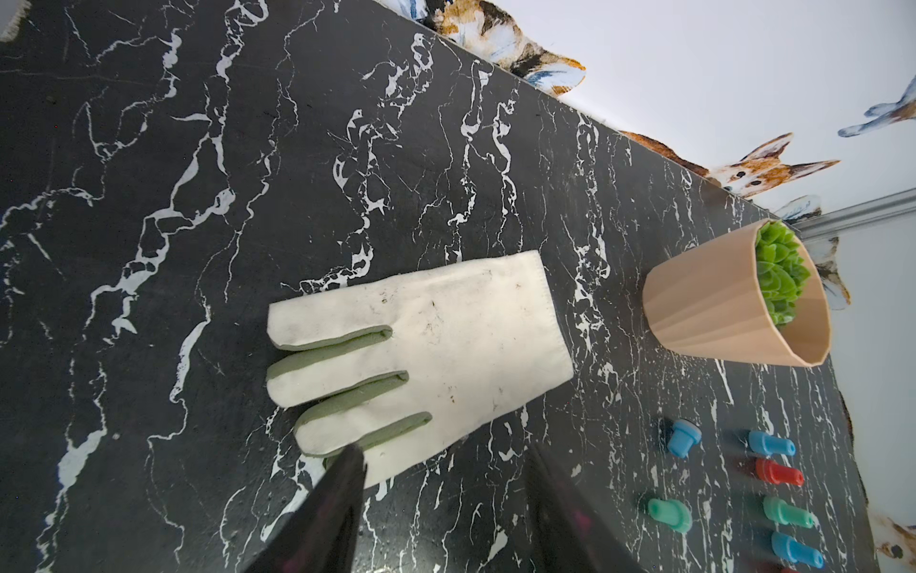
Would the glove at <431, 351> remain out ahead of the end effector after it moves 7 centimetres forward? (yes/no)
yes

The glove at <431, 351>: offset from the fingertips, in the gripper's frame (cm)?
1.4 centimetres left, 8.0 centimetres down and 14.8 centimetres forward

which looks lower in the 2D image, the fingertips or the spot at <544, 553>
the spot at <544, 553>

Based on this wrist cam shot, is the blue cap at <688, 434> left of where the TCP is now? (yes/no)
no

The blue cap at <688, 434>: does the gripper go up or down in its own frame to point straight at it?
down

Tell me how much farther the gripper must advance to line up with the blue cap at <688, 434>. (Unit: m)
0.181 metres

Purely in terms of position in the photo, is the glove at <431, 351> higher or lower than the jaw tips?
higher

